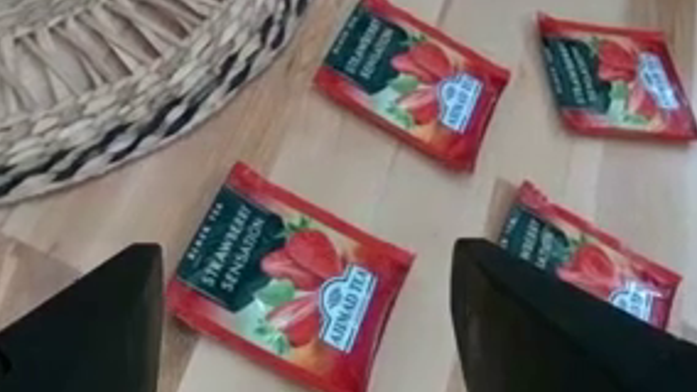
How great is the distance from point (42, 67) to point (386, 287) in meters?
0.151

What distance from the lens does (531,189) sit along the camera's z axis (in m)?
0.346

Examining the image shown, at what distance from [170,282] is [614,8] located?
11.10 inches

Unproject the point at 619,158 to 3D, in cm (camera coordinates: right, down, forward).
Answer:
(12.0, -1.8, 37.7)

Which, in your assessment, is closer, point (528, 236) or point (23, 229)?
point (23, 229)

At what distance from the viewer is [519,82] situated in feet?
1.229

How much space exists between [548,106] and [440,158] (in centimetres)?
7.2

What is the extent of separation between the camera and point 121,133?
28.2 centimetres

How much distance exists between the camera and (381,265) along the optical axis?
301 mm

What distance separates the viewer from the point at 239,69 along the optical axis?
31.5 centimetres

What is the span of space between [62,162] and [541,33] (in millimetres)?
239

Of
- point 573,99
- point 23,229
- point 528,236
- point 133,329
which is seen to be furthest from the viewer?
point 573,99

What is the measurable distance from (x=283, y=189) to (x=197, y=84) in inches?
2.10

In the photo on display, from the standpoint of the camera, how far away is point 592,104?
1.250ft

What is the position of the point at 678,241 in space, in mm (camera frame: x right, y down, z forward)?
(141, 19, 367)

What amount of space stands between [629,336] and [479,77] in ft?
0.952

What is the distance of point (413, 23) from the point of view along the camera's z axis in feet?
1.189

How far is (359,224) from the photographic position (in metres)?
0.309

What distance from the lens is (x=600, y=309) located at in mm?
87

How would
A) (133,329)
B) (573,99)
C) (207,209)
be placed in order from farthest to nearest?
(573,99) → (207,209) → (133,329)

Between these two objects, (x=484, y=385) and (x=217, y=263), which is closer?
(x=484, y=385)

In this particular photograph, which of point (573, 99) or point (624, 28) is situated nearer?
point (573, 99)

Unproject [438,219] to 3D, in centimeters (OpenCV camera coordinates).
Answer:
(3.4, 0.9, 32.4)
